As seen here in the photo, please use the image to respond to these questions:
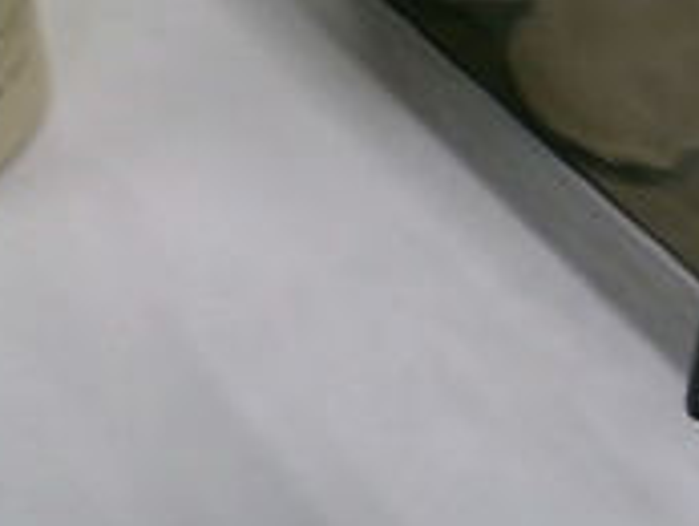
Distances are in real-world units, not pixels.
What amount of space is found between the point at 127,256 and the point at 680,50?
4.82 inches

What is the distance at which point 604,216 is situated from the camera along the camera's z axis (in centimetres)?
22.3

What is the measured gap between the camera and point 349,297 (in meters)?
0.202

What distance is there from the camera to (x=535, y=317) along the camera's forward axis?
0.206 meters

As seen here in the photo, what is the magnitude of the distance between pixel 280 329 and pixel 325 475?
0.033 metres

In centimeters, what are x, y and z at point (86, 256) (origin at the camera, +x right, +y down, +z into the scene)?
(-6.1, -0.1, 19.7)

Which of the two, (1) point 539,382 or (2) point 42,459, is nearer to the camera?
(2) point 42,459

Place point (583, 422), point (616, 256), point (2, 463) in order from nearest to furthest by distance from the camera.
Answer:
1. point (2, 463)
2. point (583, 422)
3. point (616, 256)

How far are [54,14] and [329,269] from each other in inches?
4.24

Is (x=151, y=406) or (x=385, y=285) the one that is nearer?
(x=151, y=406)

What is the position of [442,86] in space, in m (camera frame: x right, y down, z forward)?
(0.023, -0.047, 0.237)

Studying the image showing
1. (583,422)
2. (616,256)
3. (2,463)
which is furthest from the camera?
(616,256)

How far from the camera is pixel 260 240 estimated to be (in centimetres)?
20.6

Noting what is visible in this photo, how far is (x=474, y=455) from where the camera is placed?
188mm

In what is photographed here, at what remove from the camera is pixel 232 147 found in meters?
0.218

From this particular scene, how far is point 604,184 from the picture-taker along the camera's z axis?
0.220 meters

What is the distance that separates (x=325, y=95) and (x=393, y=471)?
3.85 inches

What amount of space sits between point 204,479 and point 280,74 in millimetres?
109

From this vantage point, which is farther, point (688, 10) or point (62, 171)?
point (62, 171)

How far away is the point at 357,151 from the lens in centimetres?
22.3

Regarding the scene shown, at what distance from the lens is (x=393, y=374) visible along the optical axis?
0.637 feet

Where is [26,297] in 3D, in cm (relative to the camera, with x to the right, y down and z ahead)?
(-7.2, 0.8, 18.9)

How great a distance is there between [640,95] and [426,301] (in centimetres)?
6.3
